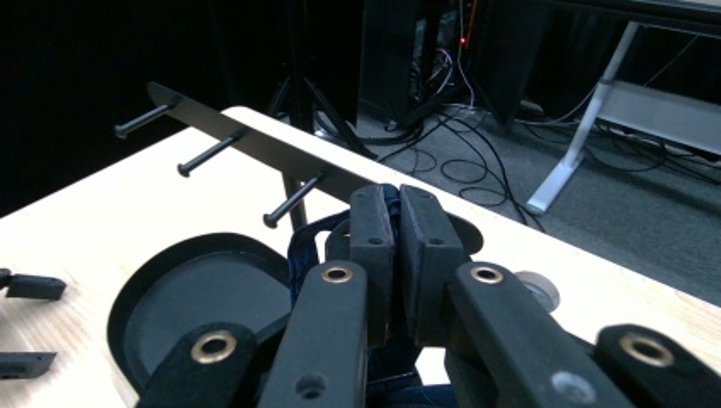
Please report the distance between the lens and the spot at pixel [210, 177]. Answer in inches.
=> 19.8
Please identify which of the peg at [293, 203] and the spot at pixel [227, 243] is nearest the camera.
=> peg at [293, 203]
What's the depth of the spot at pixel [28, 107] in this frame? Answer in inches.
=> 36.2
